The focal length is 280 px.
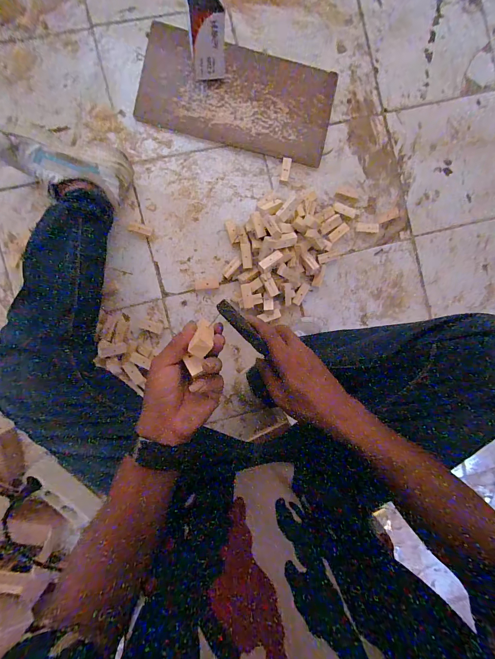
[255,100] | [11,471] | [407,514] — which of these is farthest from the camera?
[255,100]

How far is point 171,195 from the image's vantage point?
612 mm

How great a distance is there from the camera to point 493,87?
64.8 centimetres

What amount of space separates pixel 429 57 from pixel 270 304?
2.220 feet

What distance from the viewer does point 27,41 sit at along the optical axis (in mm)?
580

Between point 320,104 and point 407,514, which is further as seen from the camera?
point 320,104

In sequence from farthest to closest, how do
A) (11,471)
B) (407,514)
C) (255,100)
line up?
(255,100)
(11,471)
(407,514)

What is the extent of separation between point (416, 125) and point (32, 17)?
2.823 ft

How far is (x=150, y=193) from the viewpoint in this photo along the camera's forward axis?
1.992 feet

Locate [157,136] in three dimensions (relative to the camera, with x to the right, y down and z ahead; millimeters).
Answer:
(-194, -416, 603)

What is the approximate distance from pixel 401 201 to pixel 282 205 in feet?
0.96

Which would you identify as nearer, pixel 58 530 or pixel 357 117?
pixel 58 530

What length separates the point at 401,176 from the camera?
64.9 centimetres

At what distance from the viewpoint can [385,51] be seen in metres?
0.63

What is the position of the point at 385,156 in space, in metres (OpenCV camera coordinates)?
(0.318, -0.400, 0.645)

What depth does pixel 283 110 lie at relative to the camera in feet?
2.01

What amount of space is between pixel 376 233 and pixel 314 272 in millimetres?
181

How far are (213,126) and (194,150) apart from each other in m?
0.06

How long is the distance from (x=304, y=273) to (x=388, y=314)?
0.24 metres

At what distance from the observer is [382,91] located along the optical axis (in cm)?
64.0

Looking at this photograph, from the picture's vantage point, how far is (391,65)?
63.6cm

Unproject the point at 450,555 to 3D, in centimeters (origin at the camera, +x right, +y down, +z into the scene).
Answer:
(19.2, 21.4, 26.5)
